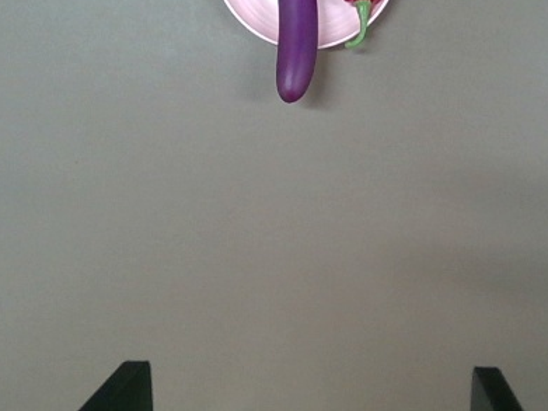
- the point at x=330, y=114 depth from viewpoint: 61.0 centimetres
- depth at the point at x=492, y=320: 62.9 centimetres
- the point at x=470, y=112 depth (from camera): 58.4 centimetres
